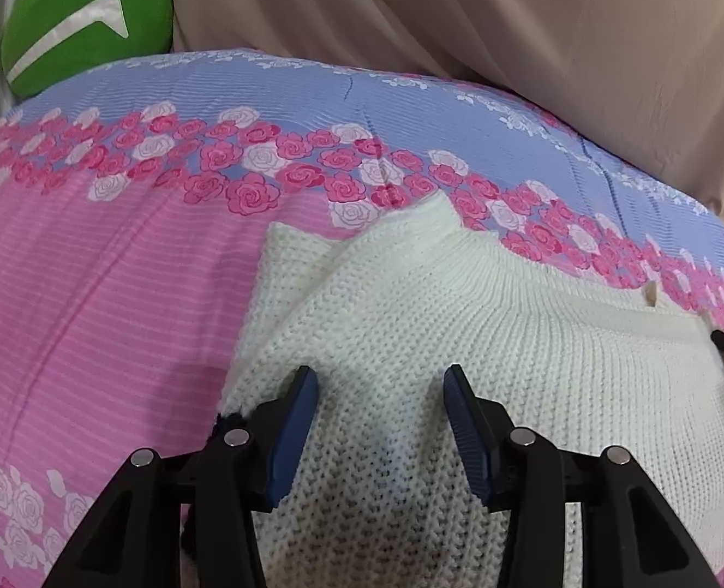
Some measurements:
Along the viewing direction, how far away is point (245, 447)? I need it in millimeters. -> It's roughly 72 mm from the lens.
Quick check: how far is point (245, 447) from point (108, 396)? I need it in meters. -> ~0.094 m
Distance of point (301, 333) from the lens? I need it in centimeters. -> That's 11.6 cm.
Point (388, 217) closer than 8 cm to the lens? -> no
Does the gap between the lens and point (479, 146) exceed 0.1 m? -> yes
